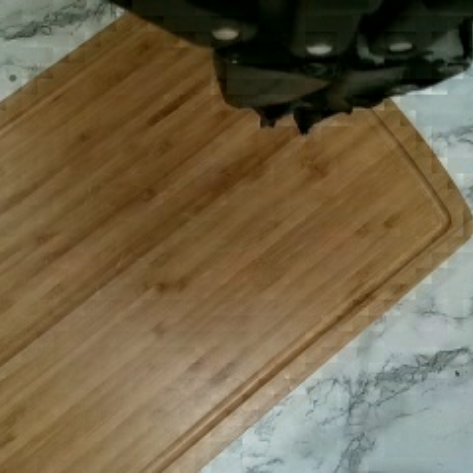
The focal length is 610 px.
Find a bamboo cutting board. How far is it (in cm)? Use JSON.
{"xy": [148, 267], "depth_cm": 43.3}
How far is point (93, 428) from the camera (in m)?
0.413
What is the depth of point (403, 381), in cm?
42.7
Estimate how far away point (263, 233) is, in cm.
43.6
